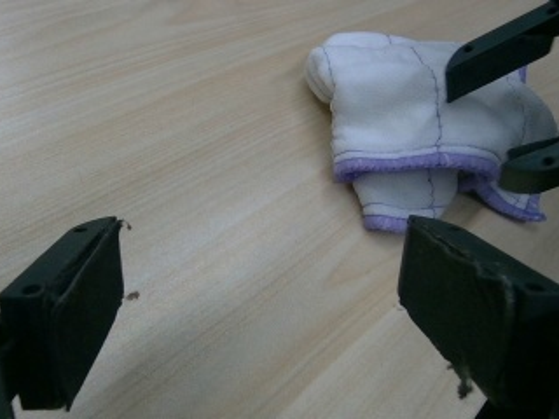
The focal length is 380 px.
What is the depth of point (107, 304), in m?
0.085
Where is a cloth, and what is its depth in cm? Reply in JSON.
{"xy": [421, 147], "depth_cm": 16.1}
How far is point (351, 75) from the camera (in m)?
0.180
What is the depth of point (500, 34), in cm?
15.1
